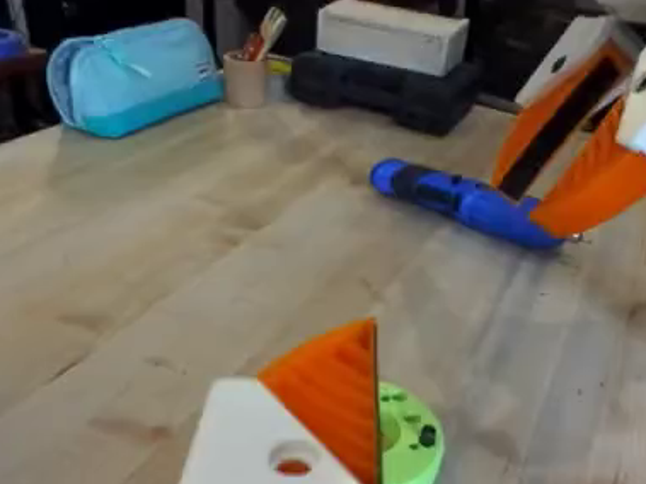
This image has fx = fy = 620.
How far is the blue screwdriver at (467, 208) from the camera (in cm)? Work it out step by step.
Physical size ≈ 4.7 cm
Edge pixels: (462, 225), (477, 180)
Size in pixels = √((477 - 462)² + (225 - 180)²) = 47 px
Distance = focal length × physical size / size in pixels = 620 × 4.7 / 47 = 62.0 cm
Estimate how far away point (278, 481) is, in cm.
10.2
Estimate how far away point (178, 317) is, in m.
0.47
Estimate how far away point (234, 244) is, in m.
0.56
